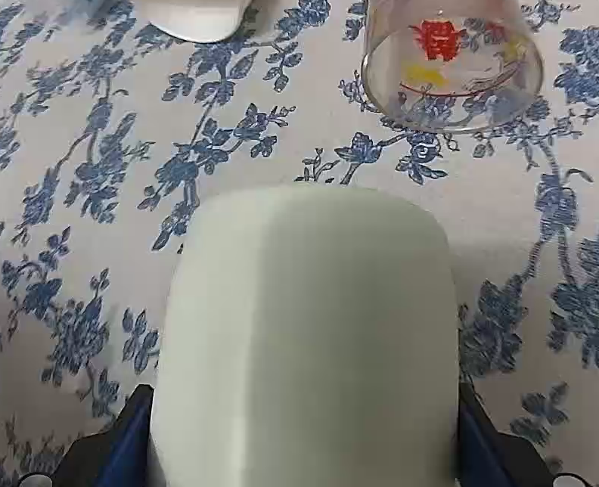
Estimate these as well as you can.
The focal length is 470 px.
depth of the pale white cup at (304, 407):
8.1 cm
camera range gap the spot at (582, 248) over the spot at (138, 448):
6.7 cm
distance from camera to the spot at (429, 35):
19.4 cm
the spot at (282, 482) camera depth:
7.5 cm
